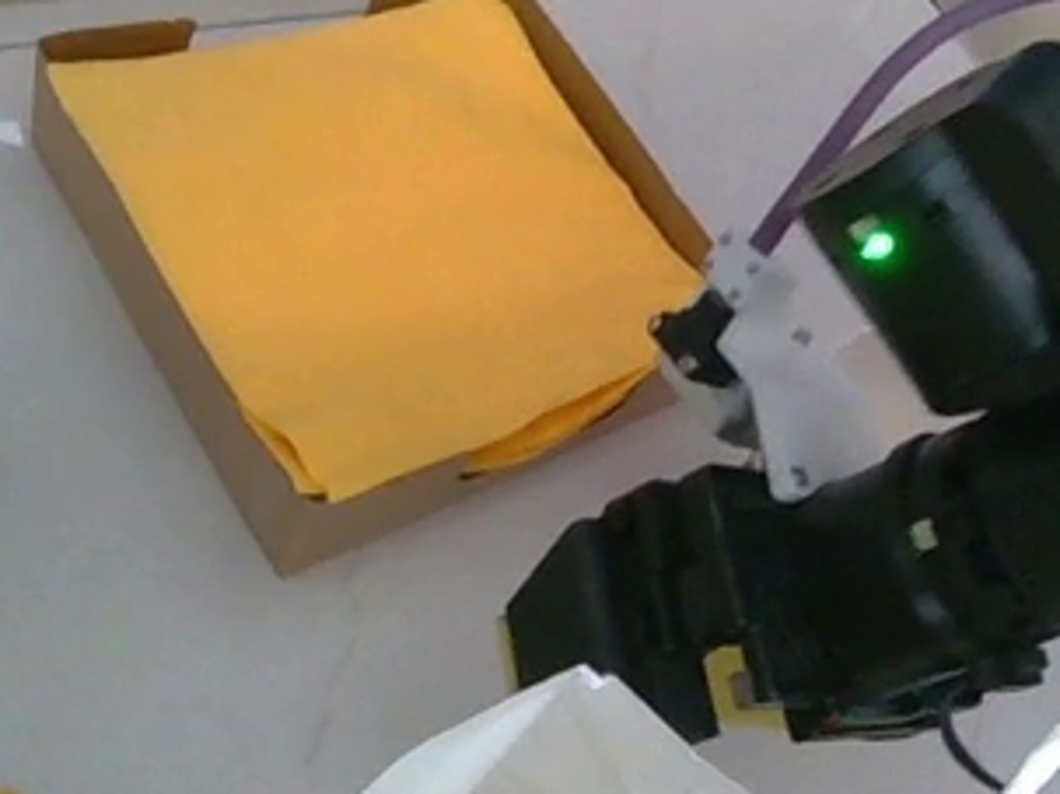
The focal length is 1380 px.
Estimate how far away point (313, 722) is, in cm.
46.0
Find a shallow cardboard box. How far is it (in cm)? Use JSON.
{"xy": [302, 526], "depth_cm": 45.0}
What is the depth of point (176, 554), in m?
0.470
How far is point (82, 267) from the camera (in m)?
0.512
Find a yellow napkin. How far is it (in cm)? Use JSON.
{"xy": [418, 271], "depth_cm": 52.5}
